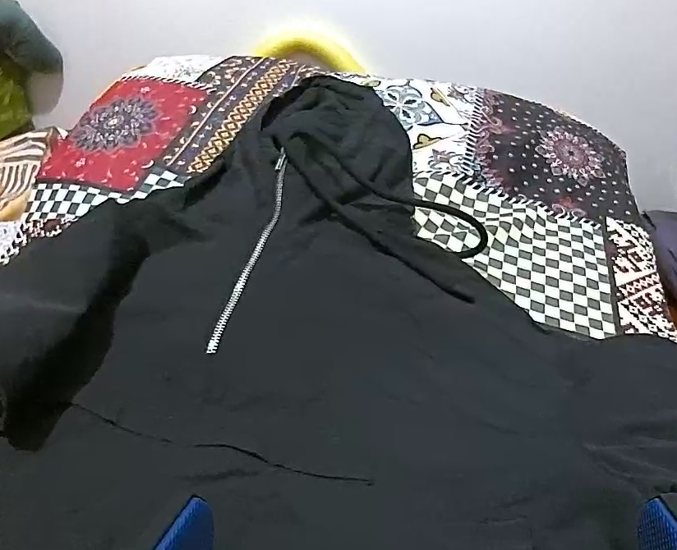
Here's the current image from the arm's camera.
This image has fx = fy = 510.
**Question:** What's the z-distance of point (355, 181) from the camera in cm? Format: JSON
**Answer:** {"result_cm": 42.1}

**Question:** Along the viewing direction, how far away is the black hoodie seen at (354, 389) in cm? Format: JSON
**Answer:** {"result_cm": 29.9}

**Question:** Is point (332, 410) nearer the camera than point (558, 113), or is it the reverse? Format: JSON
**Answer:** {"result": "point (332, 410)"}

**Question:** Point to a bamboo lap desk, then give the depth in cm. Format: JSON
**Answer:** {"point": null, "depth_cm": null}

